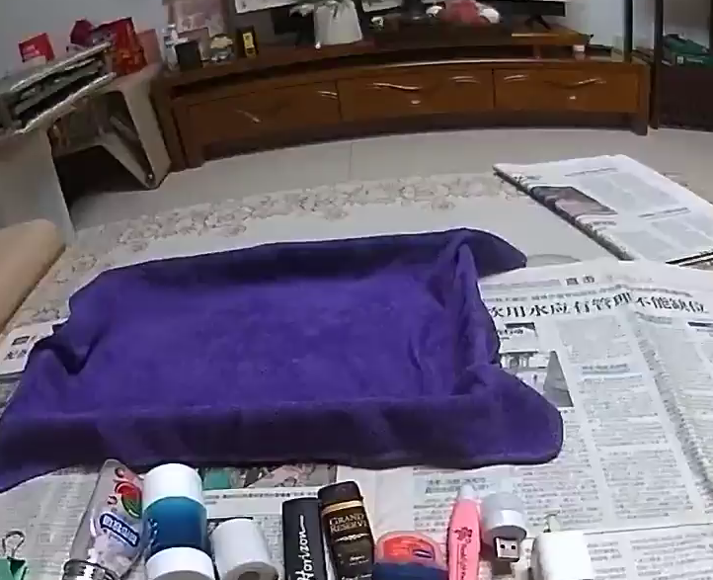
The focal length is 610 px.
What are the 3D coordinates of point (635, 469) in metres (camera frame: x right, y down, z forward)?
(0.160, 0.094, 0.310)

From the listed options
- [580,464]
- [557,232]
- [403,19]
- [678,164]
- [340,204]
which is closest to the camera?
[580,464]

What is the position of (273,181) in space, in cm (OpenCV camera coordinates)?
(-27.1, -36.9, 200.2)

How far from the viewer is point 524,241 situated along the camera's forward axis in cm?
55.3

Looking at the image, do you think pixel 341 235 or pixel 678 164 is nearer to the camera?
pixel 341 235

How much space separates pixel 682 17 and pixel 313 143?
5.641 feet

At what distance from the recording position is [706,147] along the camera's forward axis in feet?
6.650

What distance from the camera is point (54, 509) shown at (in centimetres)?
33.8

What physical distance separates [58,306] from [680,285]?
0.586 m

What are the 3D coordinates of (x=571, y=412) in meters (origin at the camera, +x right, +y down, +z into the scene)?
(0.134, 0.071, 0.356)

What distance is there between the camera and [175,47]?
212.6 cm

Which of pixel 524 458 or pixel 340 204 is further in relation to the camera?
pixel 340 204

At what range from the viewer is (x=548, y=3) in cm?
207.2

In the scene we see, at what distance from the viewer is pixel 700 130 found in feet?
7.191

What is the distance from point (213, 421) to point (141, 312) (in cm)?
21.4

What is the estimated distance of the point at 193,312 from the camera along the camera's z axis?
50.5 centimetres

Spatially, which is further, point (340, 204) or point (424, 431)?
point (340, 204)

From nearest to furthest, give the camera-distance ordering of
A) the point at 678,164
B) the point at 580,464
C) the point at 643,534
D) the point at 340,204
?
the point at 643,534 → the point at 580,464 → the point at 340,204 → the point at 678,164

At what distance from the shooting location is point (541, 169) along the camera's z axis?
710 mm

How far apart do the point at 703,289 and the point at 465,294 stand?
8.75 inches

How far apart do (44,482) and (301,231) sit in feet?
1.169

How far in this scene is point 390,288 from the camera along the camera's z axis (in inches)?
19.37

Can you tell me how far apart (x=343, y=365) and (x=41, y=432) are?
211 millimetres
